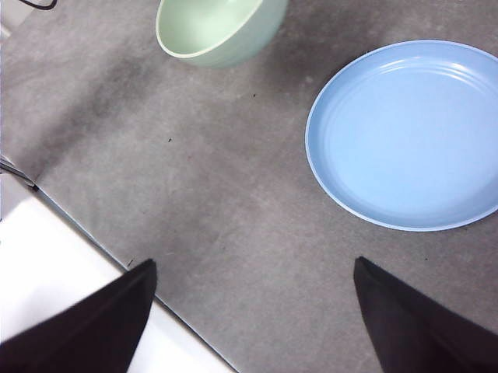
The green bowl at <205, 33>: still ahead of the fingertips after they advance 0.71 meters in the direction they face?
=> no
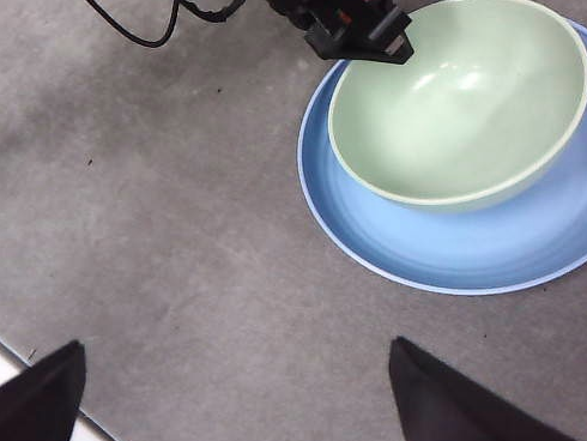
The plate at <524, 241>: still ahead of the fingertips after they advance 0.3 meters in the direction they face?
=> no
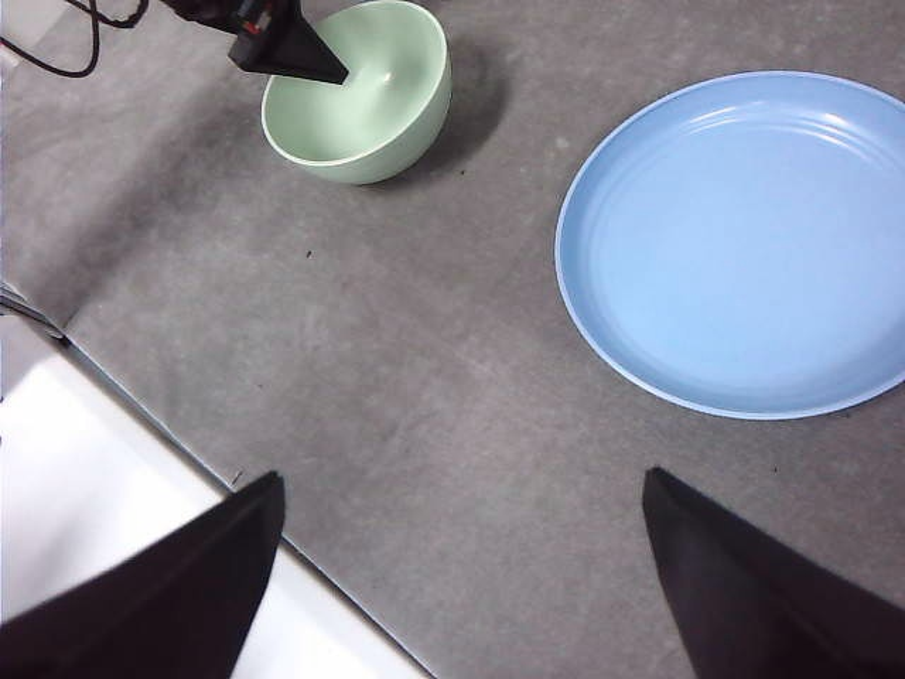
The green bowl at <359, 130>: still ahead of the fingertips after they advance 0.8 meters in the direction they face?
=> no
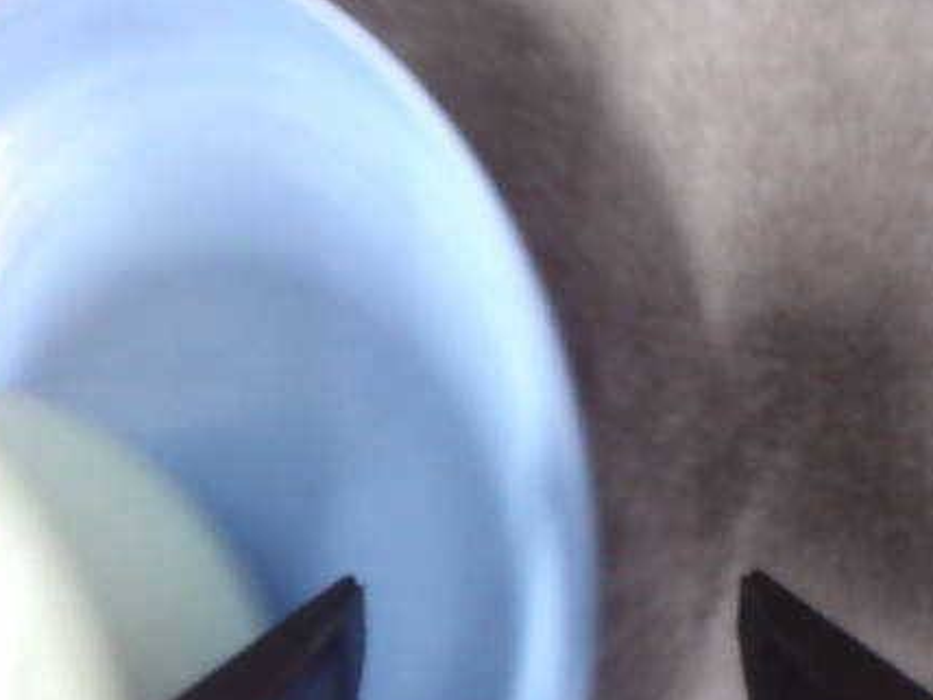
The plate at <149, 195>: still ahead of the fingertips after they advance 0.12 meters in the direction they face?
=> no
